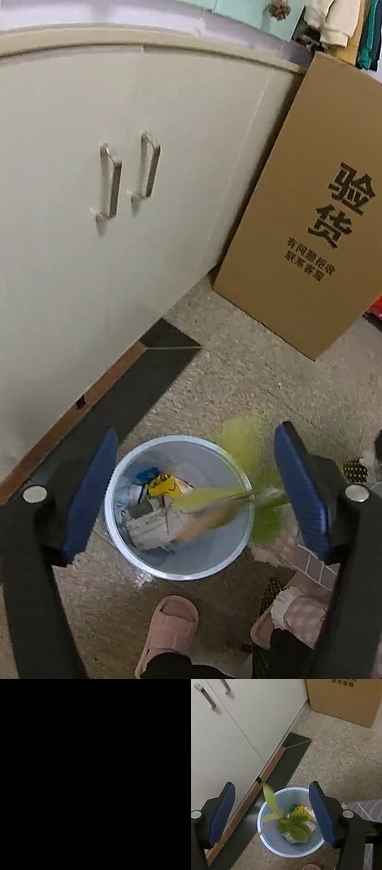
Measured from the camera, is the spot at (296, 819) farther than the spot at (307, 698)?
No.

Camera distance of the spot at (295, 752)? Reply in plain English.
Somewhere near 887 mm.

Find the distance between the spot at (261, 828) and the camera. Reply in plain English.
I'd say 511 mm.

